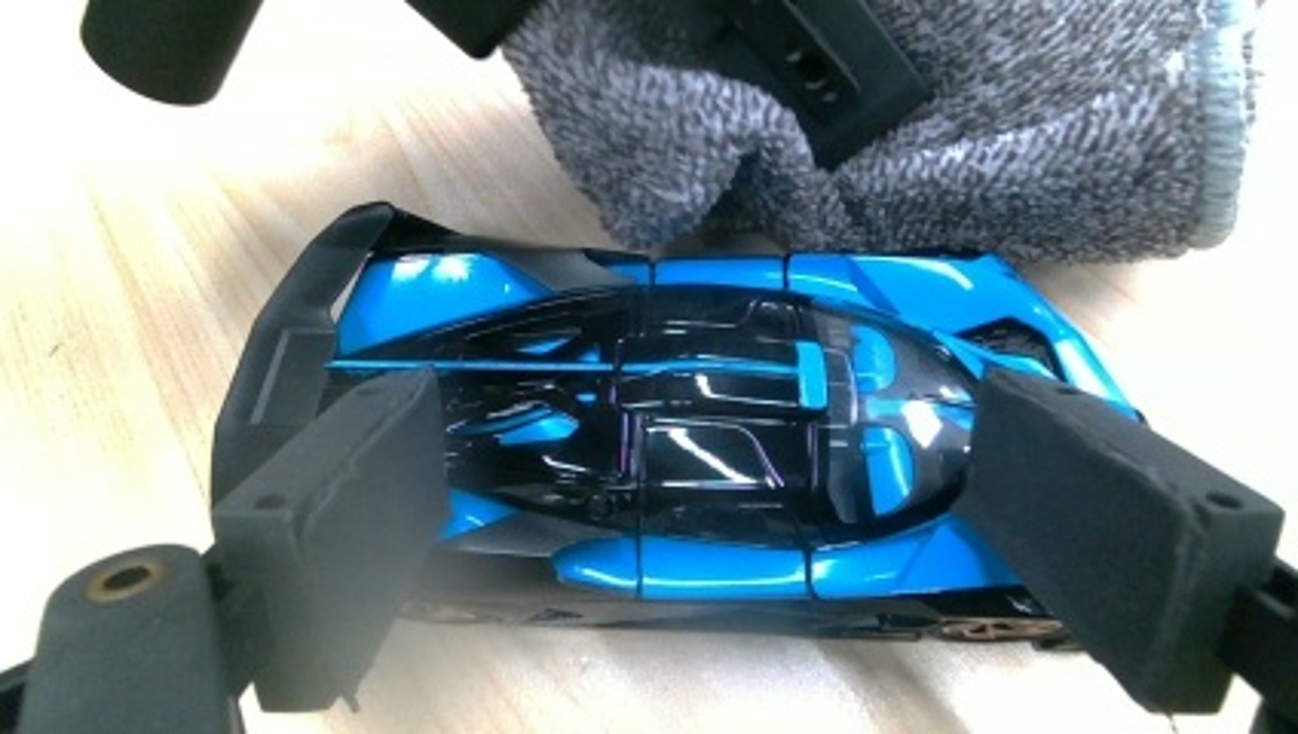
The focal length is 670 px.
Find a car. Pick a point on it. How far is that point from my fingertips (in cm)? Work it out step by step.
Where the fingertips would meet: pixel (700, 405), depth ≈ 11.2 cm
Car: pixel (708, 405), depth ≈ 9.8 cm
Forward = object depth − fingertip depth = 9.8 − 11.2 = -1.4 cm
Right of the fingertips ≈ 0.0 cm
Down from the fingertips ≈ -0.1 cm
Straight-line distance = √(forward² + right² + down²) = √((-1.4)² + 0.0² + (-0.1)²) = 1.4 cm
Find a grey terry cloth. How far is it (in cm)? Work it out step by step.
Position in the image: (1066, 160)
Edge pixels: (546, 129), (1247, 129)
Size in the image = 1247 − 546 = 701 px
Actual size ≈ 11.5 cm
Distance = focal length × actual size / size in the image = 670 × 11.5 / 701 = 11.0 cm
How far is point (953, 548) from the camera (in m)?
0.10
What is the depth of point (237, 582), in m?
0.06
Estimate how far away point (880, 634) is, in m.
0.11
